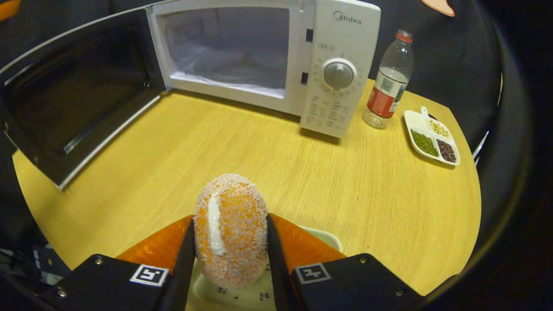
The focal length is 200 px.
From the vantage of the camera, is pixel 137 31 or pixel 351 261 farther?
pixel 137 31

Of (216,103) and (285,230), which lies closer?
(285,230)

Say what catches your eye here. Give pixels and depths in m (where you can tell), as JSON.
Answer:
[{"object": "red label", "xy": [387, 88], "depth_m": 0.309}, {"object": "wooden table", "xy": [371, 206], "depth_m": 0.263}, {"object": "white microwave", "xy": [334, 51], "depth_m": 0.214}, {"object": "sugar-coated orange doughnut", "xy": [230, 228], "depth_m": 0.118}, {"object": "pale plate", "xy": [235, 299]}]

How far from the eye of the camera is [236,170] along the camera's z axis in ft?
0.932

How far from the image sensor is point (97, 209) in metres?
0.195

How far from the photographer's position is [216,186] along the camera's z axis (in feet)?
0.449

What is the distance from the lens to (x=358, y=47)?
0.197 metres

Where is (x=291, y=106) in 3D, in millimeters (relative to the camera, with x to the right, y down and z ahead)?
(29, -97, 339)

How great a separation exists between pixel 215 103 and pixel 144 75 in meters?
0.170

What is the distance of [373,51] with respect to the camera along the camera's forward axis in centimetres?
19.6

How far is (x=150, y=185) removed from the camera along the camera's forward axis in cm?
24.4

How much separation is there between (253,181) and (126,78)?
1.067 feet

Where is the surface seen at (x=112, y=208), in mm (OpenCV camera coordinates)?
(-227, 97, 204)

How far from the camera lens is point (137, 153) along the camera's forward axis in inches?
10.94

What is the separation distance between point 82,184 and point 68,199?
4.4 cm

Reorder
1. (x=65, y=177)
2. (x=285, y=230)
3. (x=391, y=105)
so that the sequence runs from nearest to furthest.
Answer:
(x=285, y=230)
(x=65, y=177)
(x=391, y=105)

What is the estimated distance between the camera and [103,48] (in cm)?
18.8

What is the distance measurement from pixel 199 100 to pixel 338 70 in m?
0.294
